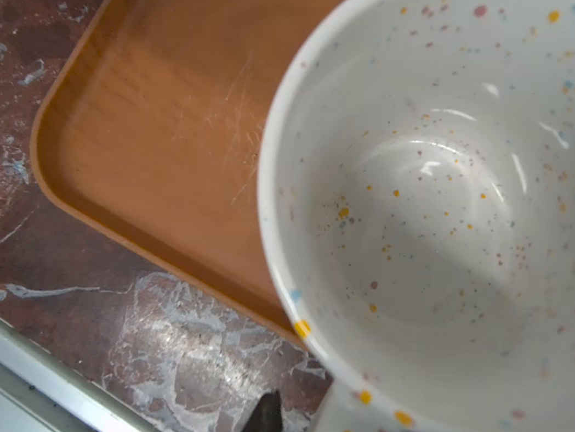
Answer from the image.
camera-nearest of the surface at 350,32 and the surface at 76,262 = The surface at 350,32.
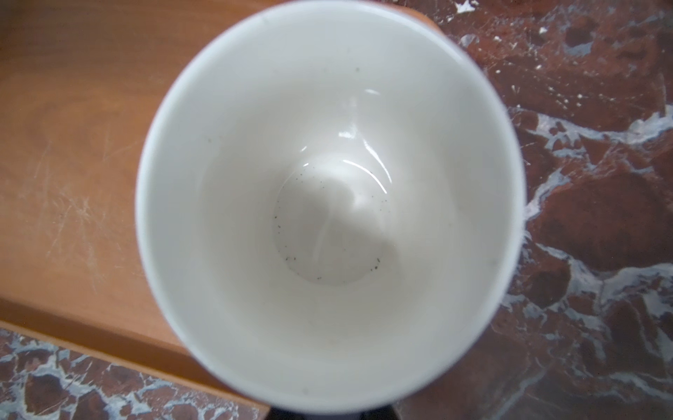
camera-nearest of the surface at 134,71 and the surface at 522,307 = The surface at 522,307.
